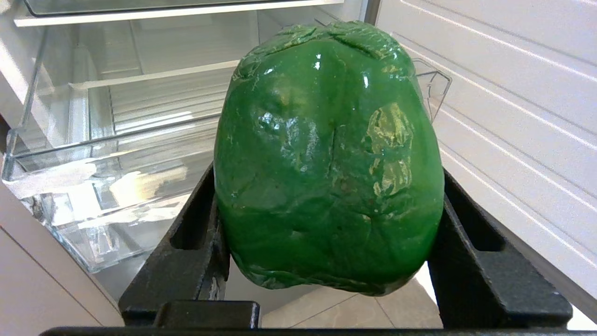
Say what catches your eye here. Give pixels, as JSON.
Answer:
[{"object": "glossy green pepper", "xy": [329, 153]}, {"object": "drawer", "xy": [55, 186]}]

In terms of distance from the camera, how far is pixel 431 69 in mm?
440

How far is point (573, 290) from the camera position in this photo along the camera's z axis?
344 millimetres

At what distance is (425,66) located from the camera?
449 mm

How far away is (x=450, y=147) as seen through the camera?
0.445m
